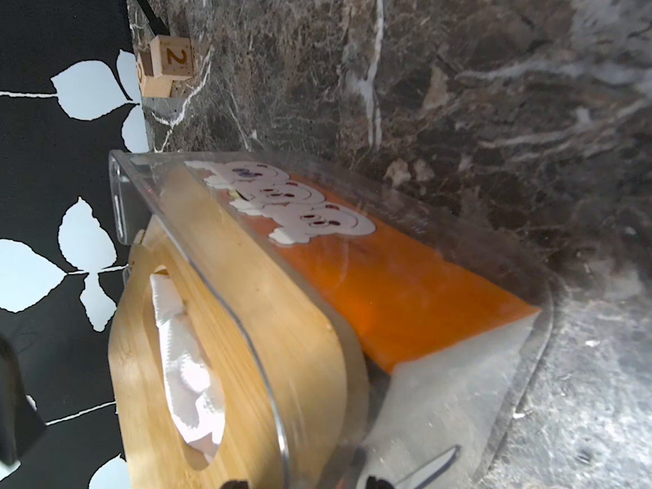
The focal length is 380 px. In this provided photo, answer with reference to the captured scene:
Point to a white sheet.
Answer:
[187, 375]

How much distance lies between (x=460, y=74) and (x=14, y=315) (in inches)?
25.38

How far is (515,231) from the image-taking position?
0.141 meters

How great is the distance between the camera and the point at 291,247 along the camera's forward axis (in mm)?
122

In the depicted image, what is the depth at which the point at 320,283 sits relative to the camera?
10.6 cm

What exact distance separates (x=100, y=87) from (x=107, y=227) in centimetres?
19.2

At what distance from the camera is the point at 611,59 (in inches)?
4.50

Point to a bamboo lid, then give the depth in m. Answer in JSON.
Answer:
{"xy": [263, 311], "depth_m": 0.097}

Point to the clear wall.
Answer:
(438, 416)

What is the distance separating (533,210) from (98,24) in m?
0.640

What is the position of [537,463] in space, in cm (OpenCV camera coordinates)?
(8.0, 7.8, 14.3)

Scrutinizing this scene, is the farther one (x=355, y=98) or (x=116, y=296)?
(x=116, y=296)

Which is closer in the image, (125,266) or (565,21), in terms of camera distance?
(565,21)

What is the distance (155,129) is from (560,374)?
52.3 cm

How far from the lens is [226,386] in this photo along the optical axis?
0.115 meters

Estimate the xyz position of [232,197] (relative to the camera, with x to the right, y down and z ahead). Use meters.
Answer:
(-0.039, -0.018, 0.158)

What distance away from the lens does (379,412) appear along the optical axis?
8.7 cm

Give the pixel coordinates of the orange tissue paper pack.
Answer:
(398, 281)

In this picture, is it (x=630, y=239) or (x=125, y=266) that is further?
(x=125, y=266)

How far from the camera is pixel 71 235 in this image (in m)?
0.552

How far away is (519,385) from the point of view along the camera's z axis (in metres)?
0.143
